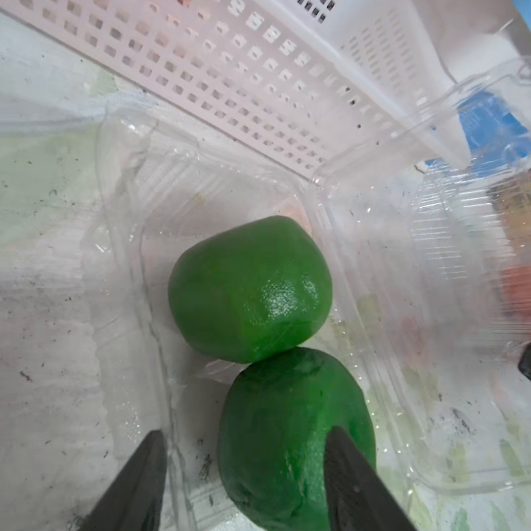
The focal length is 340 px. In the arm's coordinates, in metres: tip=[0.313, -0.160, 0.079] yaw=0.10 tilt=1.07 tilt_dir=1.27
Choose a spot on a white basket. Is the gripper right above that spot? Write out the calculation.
White basket: at (292, 53)
Spot straight below the gripper: (151, 447)
Error right in the image ≈ 0.020 m
Error up in the image ≈ 0.166 m
Image right, in the arm's axes = (cos(yaw), sin(yaw)) = (cos(0.10), sin(0.10)) = (0.995, 0.100)
Image up, in the arm's axes = (-sin(yaw), cos(yaw)) = (-0.100, 0.995)
Move = error right × image right + error up × image up = 0.020 × (0.995, 0.100) + 0.166 × (-0.100, 0.995) = (0.003, 0.167) m
Goal = tip + move = (0.313, -0.160) + (0.003, 0.167) = (0.316, 0.007) m
Length of the move = √(0.003² + 0.167²) = 0.167 m
Lined up (within 0.02 m)? 0.167 ≥ 0.02, so no
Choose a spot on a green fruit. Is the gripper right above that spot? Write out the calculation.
Green fruit: at (295, 394)
Spot straight below the gripper: (151, 447)
Error right in the image ≈ 0.035 m
Error up in the image ≈ 0.018 m
Image right, in the arm's axes = (cos(yaw), sin(yaw)) = (cos(0.10), sin(0.10)) = (0.995, 0.100)
Image up, in the arm's axes = (-sin(yaw), cos(yaw)) = (-0.100, 0.995)
Move = error right × image right + error up × image up = 0.035 × (0.995, 0.100) + 0.018 × (-0.100, 0.995) = (0.033, 0.021) m
Goal = tip + move = (0.313, -0.160) + (0.033, 0.021) = (0.346, -0.139) m
Length of the move = √(0.033² + 0.021²) = 0.039 m
Lined up (within 0.02 m)? 0.039 ≥ 0.02, so no
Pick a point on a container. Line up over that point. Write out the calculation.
Container: at (457, 274)
Spot straight below the gripper: (151, 447)
Error right in the image ≈ 0.371 m
Error up in the image ≈ 0.174 m
Image right, in the arm's axes = (cos(yaw), sin(yaw)) = (cos(0.10), sin(0.10)) = (0.995, 0.100)
Image up, in the arm's axes = (-sin(yaw), cos(yaw)) = (-0.100, 0.995)
Move = error right × image right + error up × image up = 0.371 × (0.995, 0.100) + 0.174 × (-0.100, 0.995) = (0.352, 0.210) m
Goal = tip + move = (0.313, -0.160) + (0.352, 0.210) = (0.665, 0.050) m
Length of the move = √(0.352² + 0.210²) = 0.410 m
Lined up before moving (within 0.02 m)? 0.410 ≥ 0.02, so no
